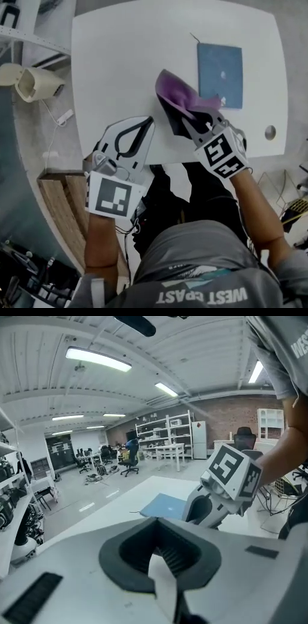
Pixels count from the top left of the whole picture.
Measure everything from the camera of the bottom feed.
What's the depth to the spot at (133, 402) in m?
approx. 3.71 m

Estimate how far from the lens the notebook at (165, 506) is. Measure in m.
approx. 0.41 m

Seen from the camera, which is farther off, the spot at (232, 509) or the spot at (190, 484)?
the spot at (190, 484)

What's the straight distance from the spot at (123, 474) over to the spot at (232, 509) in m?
approx. 3.61 m

